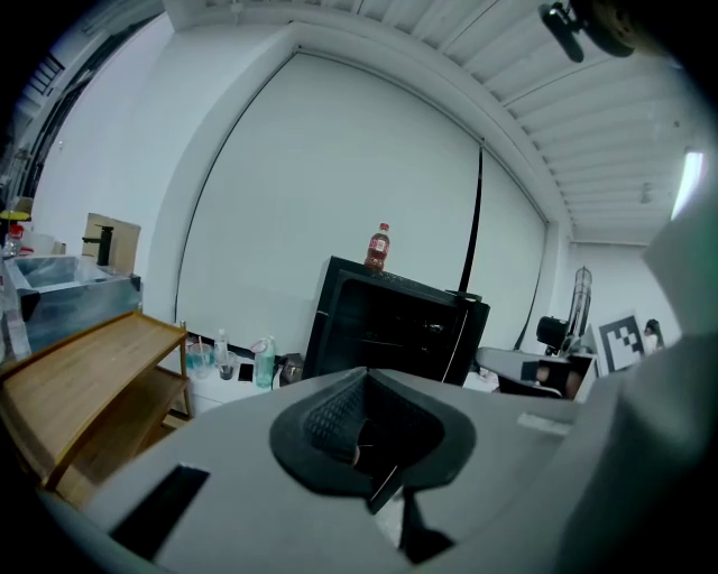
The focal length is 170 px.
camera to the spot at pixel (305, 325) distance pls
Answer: Roughly 0.84 m.
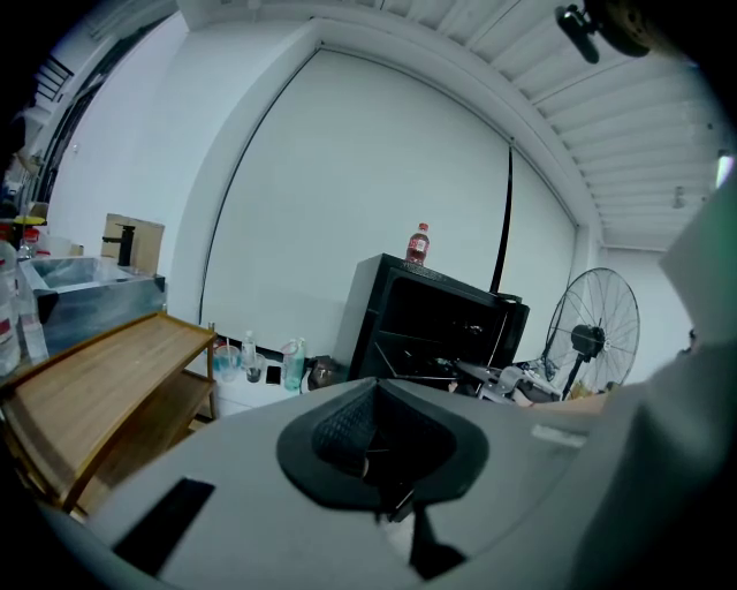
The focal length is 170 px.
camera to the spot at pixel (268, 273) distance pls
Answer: Roughly 0.77 m.
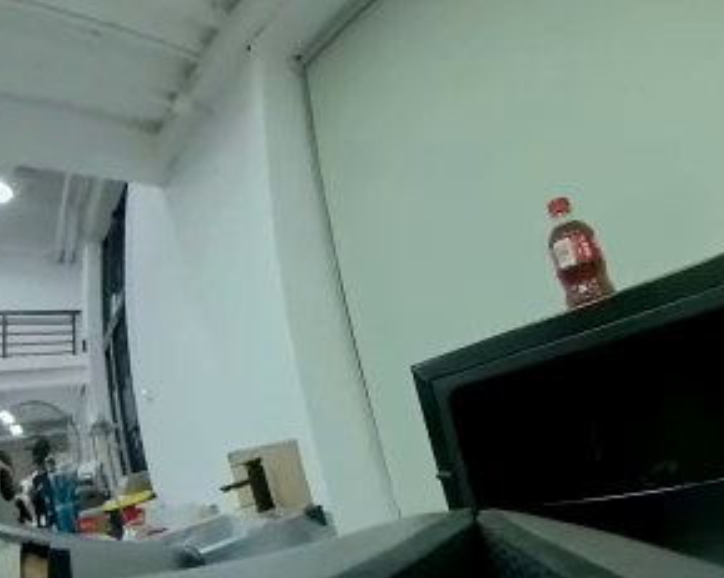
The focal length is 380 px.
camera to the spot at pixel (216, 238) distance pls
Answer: Roughly 1.71 m.
